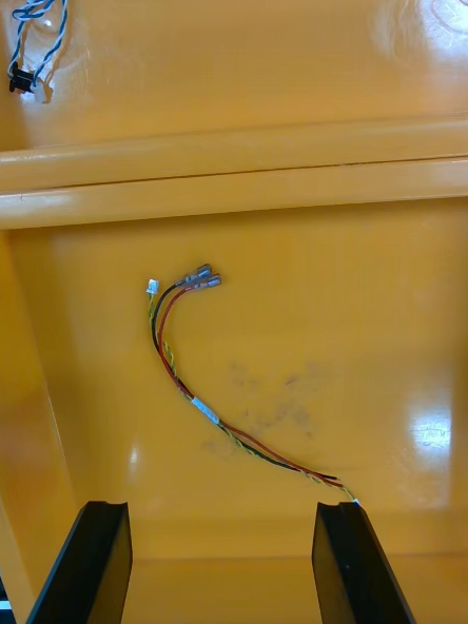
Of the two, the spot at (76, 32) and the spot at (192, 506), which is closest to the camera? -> The spot at (76, 32)
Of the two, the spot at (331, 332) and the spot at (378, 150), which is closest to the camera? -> The spot at (378, 150)
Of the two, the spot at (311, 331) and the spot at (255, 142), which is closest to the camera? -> The spot at (255, 142)
